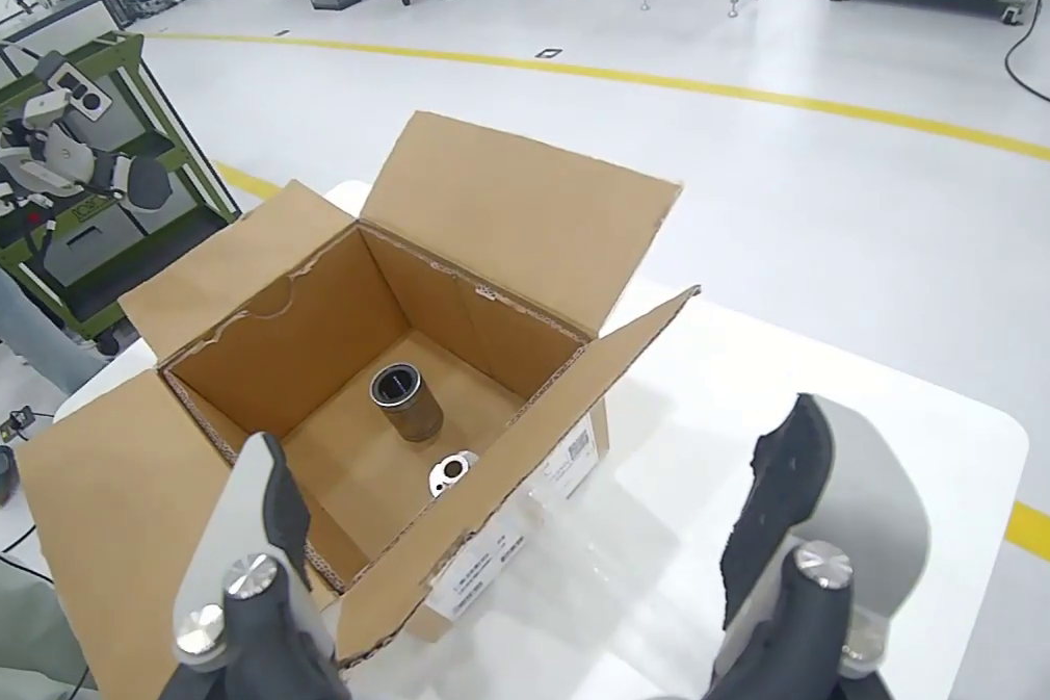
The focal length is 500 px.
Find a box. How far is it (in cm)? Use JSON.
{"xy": [516, 199], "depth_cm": 39.8}
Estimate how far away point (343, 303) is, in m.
0.524
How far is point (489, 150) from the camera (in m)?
0.423
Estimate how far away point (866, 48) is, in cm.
217.4
